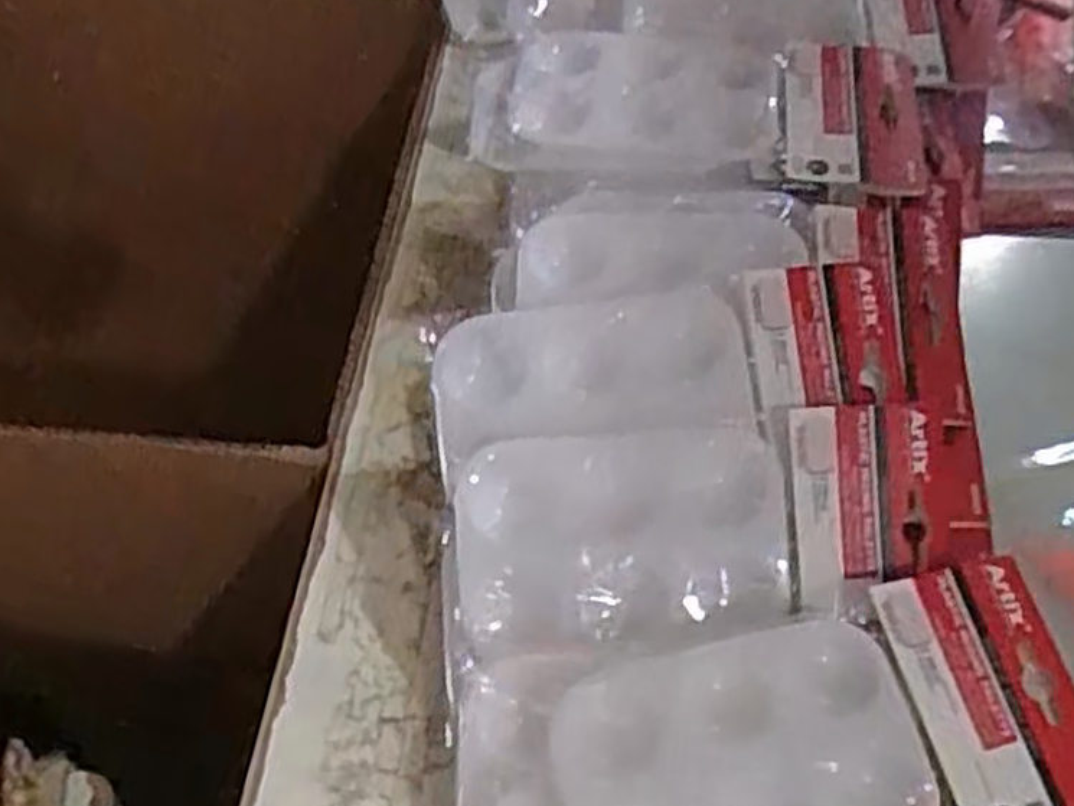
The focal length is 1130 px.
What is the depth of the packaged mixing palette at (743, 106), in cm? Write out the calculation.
Endpoints: (510, 87), (922, 125)
True size ~ 20.1 cm
Apparent size = sqrt((922 - 510)**2 + (125 - 87)**2) = 414 px
Depth = focal length * true size / apparent size = 1130 * 20.1 / 414 = 54.9 cm
